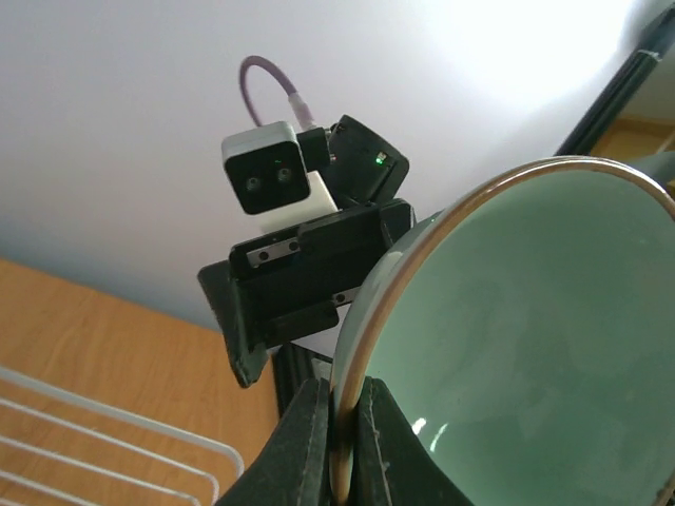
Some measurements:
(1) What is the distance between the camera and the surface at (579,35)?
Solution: 0.715 m.
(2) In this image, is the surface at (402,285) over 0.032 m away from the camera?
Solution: Yes.
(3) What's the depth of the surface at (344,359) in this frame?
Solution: 0.082 m.
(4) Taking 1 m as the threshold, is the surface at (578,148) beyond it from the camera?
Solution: No.
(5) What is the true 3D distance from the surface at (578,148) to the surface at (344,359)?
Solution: 0.878 m.
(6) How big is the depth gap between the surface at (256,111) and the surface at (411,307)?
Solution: 0.552 m.
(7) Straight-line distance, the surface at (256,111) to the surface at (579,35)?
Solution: 0.578 m.
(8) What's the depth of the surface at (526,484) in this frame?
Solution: 0.131 m.
